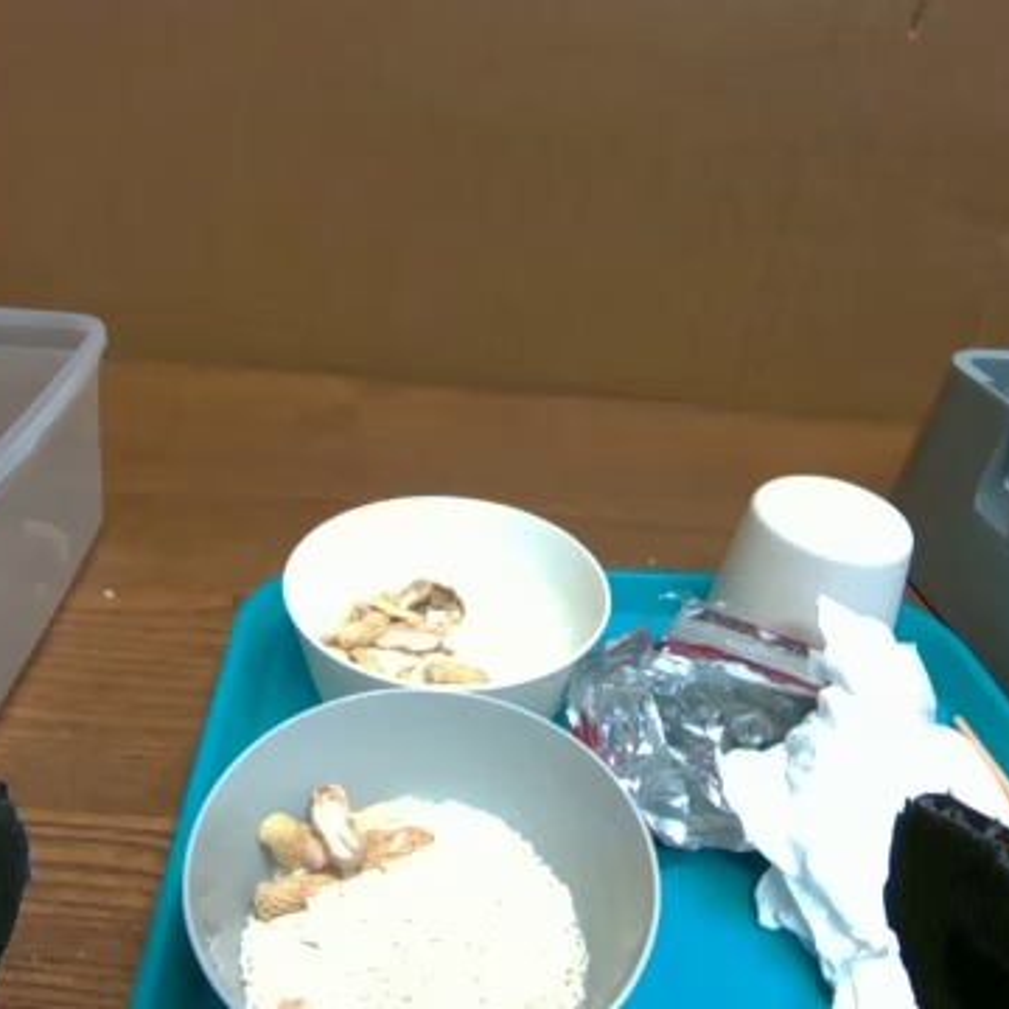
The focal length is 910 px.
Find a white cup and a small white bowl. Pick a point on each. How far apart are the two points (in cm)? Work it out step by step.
White cup: pixel (822, 545), depth ≈ 31.2 cm
Small white bowl: pixel (472, 545), depth ≈ 38.7 cm
Gap in the image plane ≈ 11.9 cm
Depth gap = 38.7 − 31.2 = 7.5 cm
Straight-line distance = √(gap in the image plane² + depth gap²) = √(11.9² + 7.5²) = 14.1 cm
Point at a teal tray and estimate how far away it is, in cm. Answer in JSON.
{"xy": [727, 965], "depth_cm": 26.0}
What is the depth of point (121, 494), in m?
0.462
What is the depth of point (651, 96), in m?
0.526
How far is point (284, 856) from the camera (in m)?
0.260
